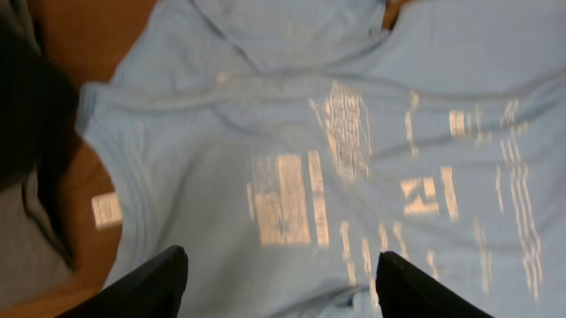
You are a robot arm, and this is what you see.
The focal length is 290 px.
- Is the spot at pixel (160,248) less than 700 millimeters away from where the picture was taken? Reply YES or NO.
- YES
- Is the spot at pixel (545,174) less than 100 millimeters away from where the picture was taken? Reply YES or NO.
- NO
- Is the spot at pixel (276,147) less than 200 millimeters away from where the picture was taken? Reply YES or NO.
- NO
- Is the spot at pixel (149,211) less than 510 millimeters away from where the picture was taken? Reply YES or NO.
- YES
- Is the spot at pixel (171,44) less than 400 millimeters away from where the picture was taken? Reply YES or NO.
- YES
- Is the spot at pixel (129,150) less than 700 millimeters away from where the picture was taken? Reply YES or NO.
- YES
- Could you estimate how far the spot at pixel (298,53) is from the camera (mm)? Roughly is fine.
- 301 millimeters
